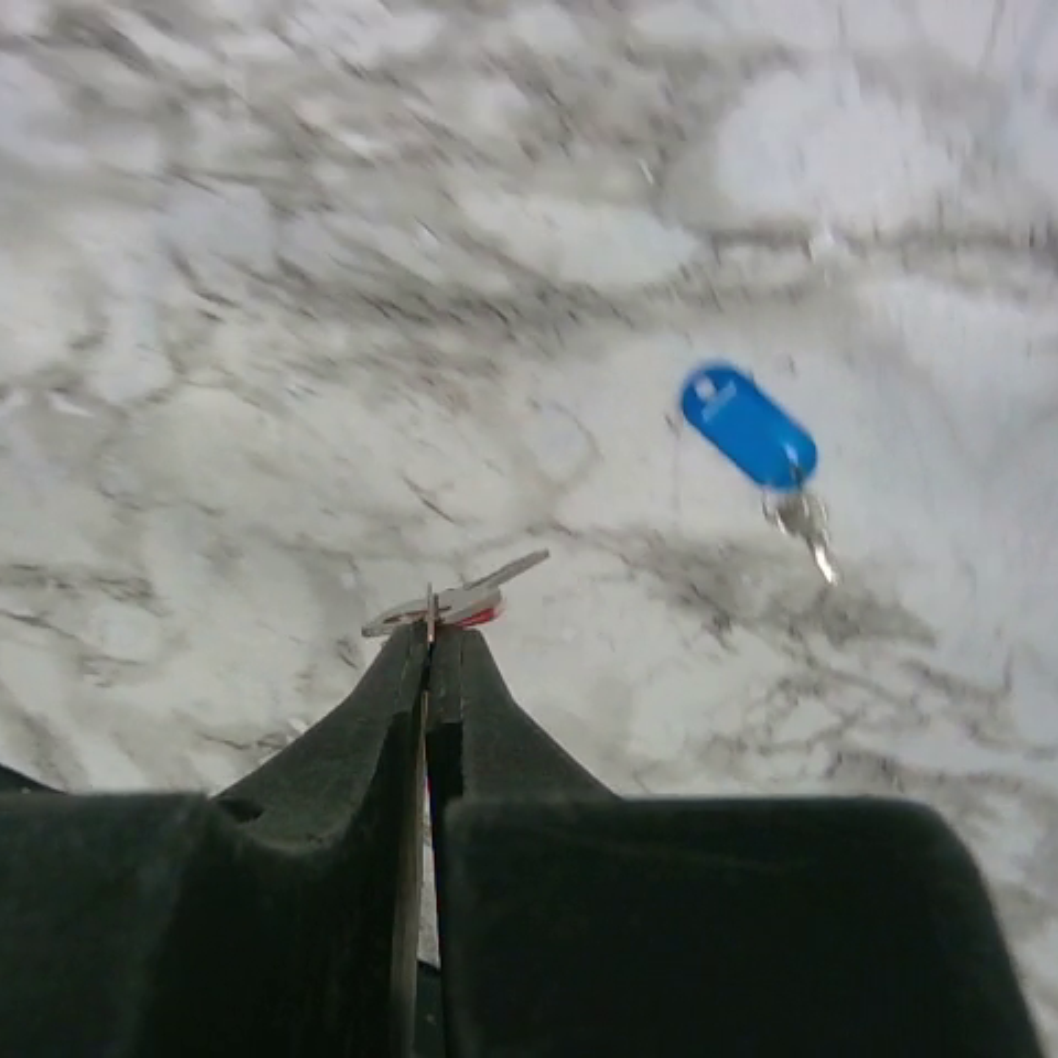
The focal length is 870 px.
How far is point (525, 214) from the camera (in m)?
0.27
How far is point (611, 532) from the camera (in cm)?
29.4
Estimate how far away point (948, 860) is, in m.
0.03
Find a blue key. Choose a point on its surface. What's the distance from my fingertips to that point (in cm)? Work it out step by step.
Where the fingertips would meet: at (436, 639), depth ≈ 14.9 cm
Blue key: at (772, 450), depth ≈ 27.2 cm
Ahead = object depth − fingertip depth = 27.2 − 14.9 = 12.3 cm
Right of the fingertips ≈ 10.0 cm
Down from the fingertips ≈ -4.4 cm
Total distance = √(ahead² + right² + down²) = √(12.3² + 10.0² + (-4.4)²) = 16.5 cm
